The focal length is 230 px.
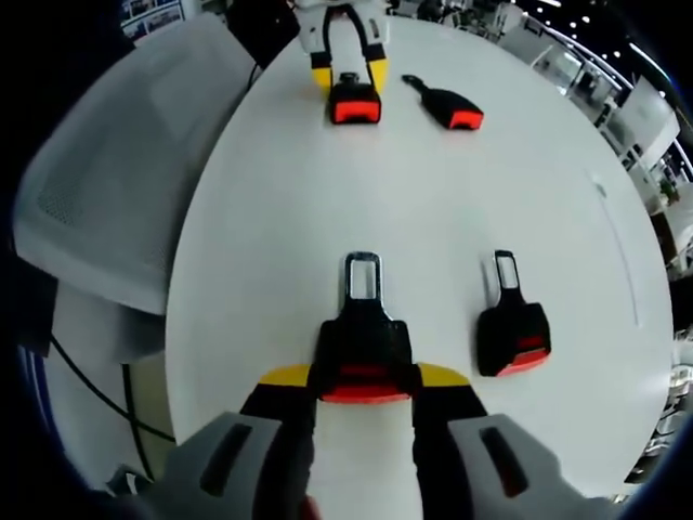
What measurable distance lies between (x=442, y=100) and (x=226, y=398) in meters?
0.33

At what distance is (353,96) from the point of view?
0.18m

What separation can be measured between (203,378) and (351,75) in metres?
0.39

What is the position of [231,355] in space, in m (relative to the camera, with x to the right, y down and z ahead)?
(-0.078, 0.058, 0.123)

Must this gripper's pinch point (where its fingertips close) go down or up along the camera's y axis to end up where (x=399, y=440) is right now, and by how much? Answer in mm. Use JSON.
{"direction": "down", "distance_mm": 43}

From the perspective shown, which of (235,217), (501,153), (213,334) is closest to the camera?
(213,334)

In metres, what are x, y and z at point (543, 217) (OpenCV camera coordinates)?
(0.188, -0.048, 0.166)

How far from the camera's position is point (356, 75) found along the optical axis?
24.9cm

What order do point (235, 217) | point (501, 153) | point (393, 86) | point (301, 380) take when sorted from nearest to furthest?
point (301, 380)
point (235, 217)
point (501, 153)
point (393, 86)

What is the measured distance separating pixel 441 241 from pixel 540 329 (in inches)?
3.66

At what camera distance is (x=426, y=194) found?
16.8cm

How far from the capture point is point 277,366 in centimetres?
12.2

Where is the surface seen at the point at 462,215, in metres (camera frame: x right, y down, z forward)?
(0.085, -0.039, 0.162)

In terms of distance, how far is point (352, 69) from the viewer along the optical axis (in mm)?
264

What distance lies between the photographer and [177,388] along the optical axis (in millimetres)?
110

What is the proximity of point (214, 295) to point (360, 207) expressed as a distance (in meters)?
0.12

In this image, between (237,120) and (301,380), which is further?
(237,120)

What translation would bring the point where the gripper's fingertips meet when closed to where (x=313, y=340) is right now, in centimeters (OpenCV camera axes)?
(-2.8, -1.7, 0.3)

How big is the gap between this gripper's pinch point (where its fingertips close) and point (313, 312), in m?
0.04

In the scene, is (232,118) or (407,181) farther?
(232,118)

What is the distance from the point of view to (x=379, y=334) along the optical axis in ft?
0.36

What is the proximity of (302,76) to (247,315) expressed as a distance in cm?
34.3

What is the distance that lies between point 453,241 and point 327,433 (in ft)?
0.50

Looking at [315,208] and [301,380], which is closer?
[301,380]

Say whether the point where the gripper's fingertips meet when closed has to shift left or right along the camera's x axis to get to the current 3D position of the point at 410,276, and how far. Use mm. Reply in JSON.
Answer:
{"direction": "right", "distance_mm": 33}

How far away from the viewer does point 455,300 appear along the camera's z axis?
0.14 metres

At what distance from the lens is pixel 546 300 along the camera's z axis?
0.14 meters
